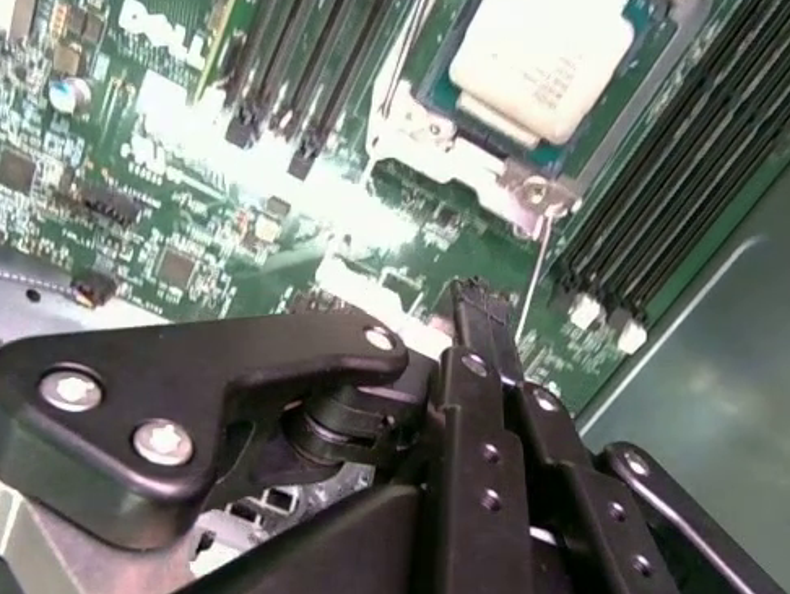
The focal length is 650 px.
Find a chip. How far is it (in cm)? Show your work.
Position in the image: (550, 49)
Opposite edges: (477, 11), (607, 87)
Apparent span = √((607 - 477)² + (87 - 11)²) = 151 px
Real span ≈ 4.3 cm
Distance from the camera = focal length · real span / apparent span = 650 · 4.3 / 151 = 18.5 cm
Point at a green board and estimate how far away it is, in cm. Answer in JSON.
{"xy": [226, 189], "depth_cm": 21.4}
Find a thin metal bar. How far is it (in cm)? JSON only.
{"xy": [532, 285], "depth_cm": 22.8}
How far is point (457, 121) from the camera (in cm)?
19.7
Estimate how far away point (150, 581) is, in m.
0.067
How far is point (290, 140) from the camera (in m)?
0.196
